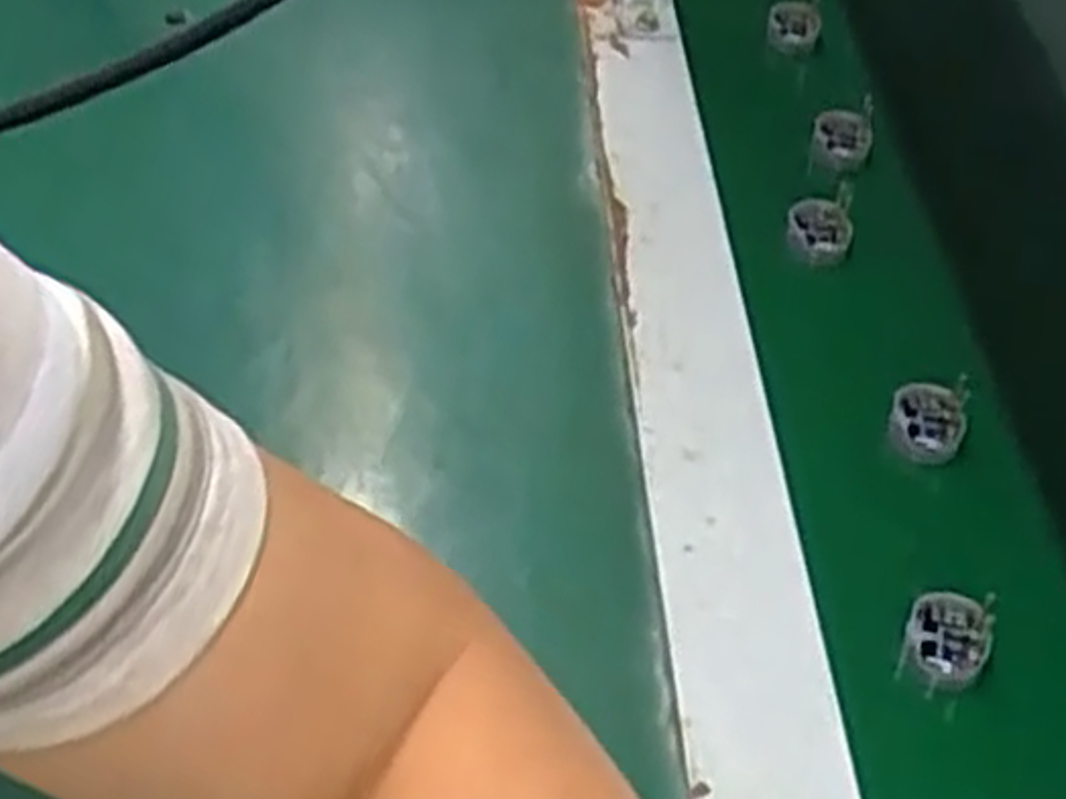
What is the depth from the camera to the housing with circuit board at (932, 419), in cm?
52.8
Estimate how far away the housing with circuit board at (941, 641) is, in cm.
45.5
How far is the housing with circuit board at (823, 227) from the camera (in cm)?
61.7
